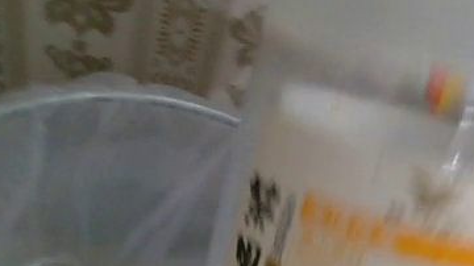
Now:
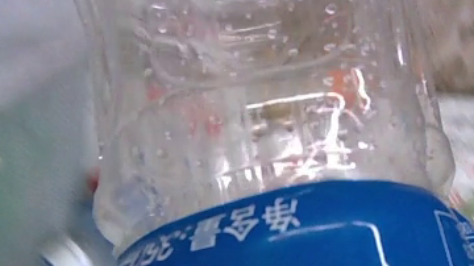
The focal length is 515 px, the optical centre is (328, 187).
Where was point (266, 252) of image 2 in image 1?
out of view
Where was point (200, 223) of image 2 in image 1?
out of view
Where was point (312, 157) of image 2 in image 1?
out of view
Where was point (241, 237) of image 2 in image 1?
out of view
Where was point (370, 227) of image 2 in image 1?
out of view
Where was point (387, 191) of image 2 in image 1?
out of view
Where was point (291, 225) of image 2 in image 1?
out of view
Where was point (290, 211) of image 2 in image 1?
out of view
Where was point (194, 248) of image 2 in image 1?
out of view
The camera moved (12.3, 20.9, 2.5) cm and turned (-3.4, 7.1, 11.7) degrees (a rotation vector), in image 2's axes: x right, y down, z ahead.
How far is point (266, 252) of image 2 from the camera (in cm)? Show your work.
Same point in image 1: out of view, so can't triangulate
Depth ≈ 6.3 cm
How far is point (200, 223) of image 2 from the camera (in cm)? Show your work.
Same point in image 1: out of view, so can't triangulate
Depth ≈ 6.8 cm
